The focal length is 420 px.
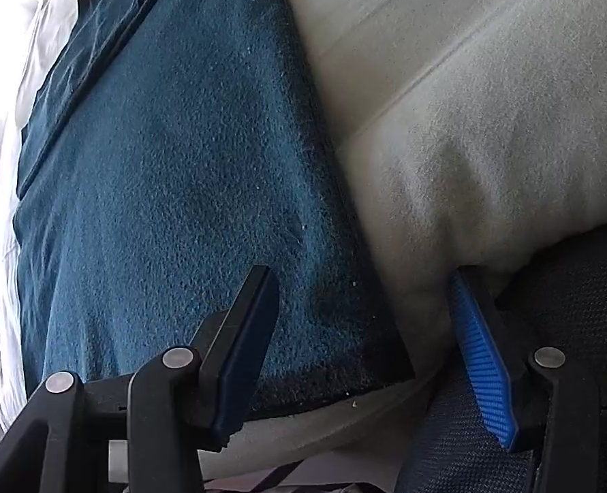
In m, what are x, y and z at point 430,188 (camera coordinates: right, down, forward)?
(0.036, -0.016, 0.116)

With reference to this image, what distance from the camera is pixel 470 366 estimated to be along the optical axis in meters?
0.094

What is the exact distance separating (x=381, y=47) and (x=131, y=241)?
0.185 m

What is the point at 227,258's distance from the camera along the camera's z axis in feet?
0.571

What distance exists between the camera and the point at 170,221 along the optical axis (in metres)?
0.212

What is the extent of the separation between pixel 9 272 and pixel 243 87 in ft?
1.641

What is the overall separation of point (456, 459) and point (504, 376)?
51mm

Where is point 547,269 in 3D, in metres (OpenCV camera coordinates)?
(0.068, 0.009, 0.105)

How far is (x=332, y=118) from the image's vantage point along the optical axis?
0.155 meters

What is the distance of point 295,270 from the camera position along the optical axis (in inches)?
5.83

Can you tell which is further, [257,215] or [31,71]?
[31,71]

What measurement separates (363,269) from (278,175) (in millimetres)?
57

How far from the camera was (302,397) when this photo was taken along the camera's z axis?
0.451 ft

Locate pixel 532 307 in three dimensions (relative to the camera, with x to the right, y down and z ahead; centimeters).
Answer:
(6.2, 1.9, 10.4)

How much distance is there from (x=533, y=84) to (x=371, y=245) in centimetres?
6.8

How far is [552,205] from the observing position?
0.321 feet

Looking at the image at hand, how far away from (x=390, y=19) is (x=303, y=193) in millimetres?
75

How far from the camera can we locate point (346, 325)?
12.6 centimetres

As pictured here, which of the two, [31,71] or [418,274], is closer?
[418,274]

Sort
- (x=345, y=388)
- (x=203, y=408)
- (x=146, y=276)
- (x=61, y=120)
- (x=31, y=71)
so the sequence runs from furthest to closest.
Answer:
(x=31, y=71) → (x=61, y=120) → (x=146, y=276) → (x=345, y=388) → (x=203, y=408)

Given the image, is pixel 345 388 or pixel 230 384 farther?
pixel 345 388

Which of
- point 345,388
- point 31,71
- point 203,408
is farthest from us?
point 31,71

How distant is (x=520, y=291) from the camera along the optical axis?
0.110 meters
